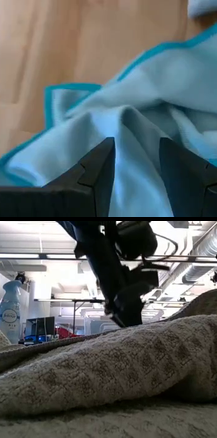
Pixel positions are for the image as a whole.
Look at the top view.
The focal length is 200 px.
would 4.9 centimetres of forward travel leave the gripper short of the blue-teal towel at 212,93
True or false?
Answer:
false
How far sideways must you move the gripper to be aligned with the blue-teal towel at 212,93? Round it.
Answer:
5 centimetres right
